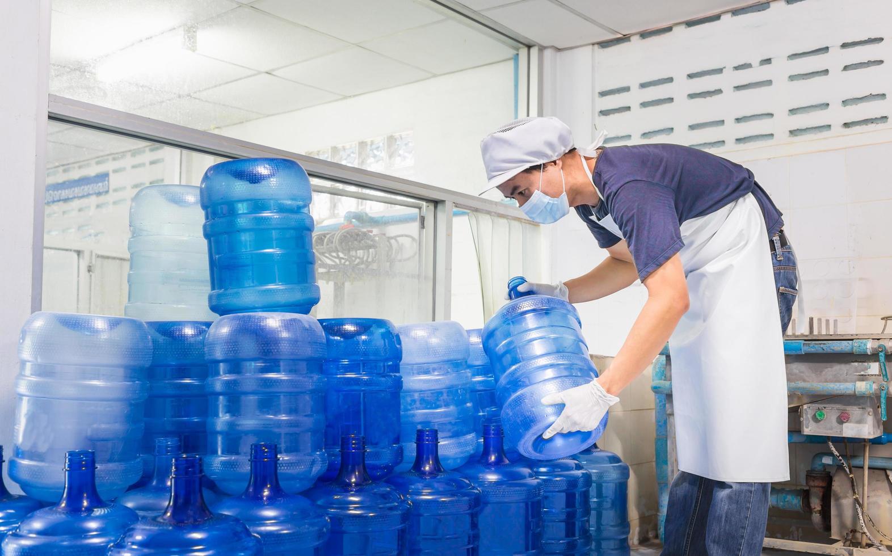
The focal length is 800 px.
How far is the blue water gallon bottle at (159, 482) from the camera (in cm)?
174.8
